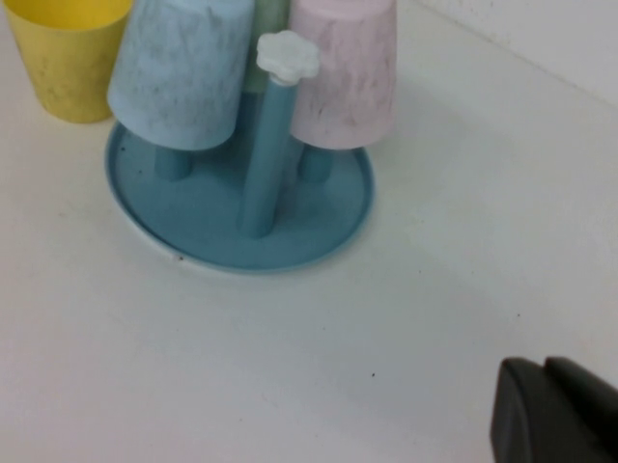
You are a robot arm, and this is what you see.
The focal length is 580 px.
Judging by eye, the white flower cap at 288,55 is 28.3 centimetres from the camera.
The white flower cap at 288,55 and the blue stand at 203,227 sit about 14.1 centimetres from each other.
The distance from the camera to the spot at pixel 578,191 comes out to 48.6 centimetres.
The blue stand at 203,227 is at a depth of 38.3 centimetres.
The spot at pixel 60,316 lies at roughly 33.2 centimetres from the camera.
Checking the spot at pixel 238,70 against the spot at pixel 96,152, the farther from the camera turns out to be the spot at pixel 96,152.
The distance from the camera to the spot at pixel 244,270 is 36.6 centimetres.
